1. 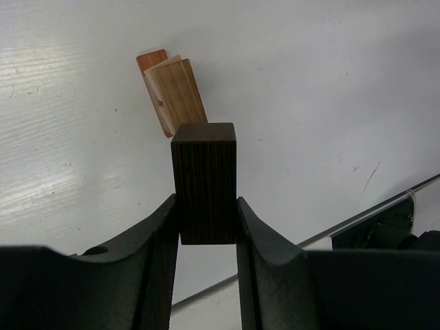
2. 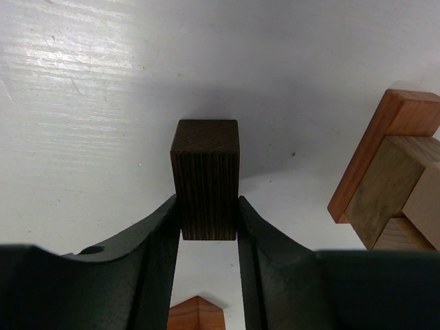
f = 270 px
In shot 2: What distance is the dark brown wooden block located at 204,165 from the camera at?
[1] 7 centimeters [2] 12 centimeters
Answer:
[2]
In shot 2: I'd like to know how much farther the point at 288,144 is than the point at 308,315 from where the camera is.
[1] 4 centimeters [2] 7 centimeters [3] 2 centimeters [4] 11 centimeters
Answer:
[4]
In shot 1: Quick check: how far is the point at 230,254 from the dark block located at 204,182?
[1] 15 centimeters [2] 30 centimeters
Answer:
[2]
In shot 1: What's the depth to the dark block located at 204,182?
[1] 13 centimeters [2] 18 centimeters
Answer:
[1]
